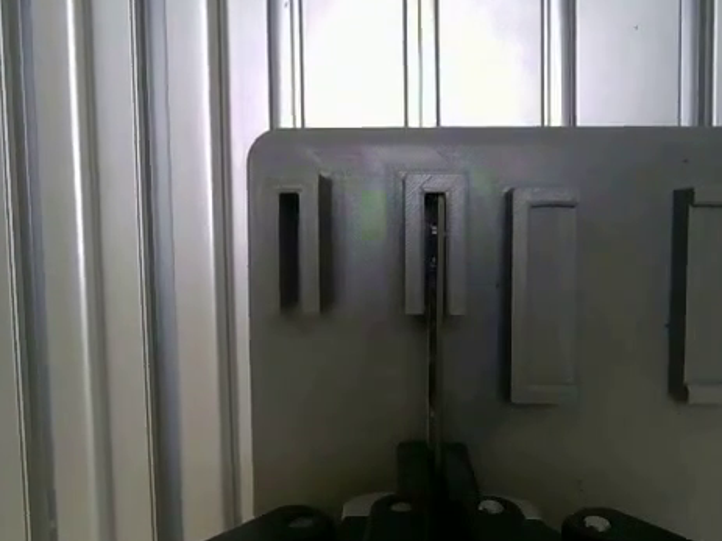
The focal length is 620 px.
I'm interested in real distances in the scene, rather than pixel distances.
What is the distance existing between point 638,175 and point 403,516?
11.7cm

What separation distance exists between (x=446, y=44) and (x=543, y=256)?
0.221ft

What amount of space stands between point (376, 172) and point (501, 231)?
0.128 feet

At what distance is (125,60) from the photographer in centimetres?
18.3

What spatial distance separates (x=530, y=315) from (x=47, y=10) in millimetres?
165

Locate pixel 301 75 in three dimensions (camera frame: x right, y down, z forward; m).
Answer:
(-0.017, -0.057, 0.180)

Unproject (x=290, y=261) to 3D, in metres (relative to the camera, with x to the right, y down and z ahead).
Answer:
(-0.018, -0.002, 0.160)

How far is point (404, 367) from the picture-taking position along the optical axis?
0.577 ft

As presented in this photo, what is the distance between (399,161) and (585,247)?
0.189ft

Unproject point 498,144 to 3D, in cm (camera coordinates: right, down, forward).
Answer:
(3.9, -3.5, 17.1)

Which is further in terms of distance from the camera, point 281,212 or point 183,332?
point 183,332

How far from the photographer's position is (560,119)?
17.5cm

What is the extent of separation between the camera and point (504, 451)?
0.17 m

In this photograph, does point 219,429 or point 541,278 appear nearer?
point 541,278

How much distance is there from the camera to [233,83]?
0.18 metres

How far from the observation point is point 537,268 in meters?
0.16

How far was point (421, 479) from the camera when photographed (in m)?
0.13

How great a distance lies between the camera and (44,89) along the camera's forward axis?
184 mm

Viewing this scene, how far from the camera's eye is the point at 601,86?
0.568 ft

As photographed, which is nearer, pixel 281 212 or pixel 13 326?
pixel 281 212

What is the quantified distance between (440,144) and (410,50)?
0.100 ft
